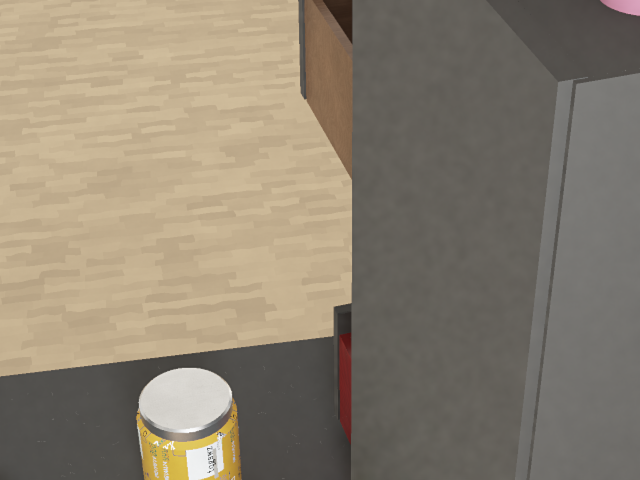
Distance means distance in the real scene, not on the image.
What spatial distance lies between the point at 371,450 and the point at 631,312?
428mm

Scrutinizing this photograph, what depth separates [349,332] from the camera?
1.253 m

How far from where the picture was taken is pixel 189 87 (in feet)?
10.352

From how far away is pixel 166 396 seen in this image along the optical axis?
1.184 m

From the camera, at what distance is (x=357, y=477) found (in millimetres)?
1178

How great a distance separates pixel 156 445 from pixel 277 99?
2007 millimetres

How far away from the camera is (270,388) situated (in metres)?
1.378

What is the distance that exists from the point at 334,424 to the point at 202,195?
1.515 meters

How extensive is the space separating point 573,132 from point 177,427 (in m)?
0.607

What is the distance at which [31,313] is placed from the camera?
2505 millimetres

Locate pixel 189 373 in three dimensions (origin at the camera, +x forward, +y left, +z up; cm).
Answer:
(120.8, 11.7, -12.0)

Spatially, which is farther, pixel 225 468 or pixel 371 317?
pixel 225 468

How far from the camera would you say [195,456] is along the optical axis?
116.5cm

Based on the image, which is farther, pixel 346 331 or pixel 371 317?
pixel 346 331

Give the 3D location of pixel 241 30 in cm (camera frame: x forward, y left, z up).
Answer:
(337.6, 19.7, 52.5)

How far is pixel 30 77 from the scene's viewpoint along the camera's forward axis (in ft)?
10.503

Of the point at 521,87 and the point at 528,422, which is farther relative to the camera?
the point at 528,422
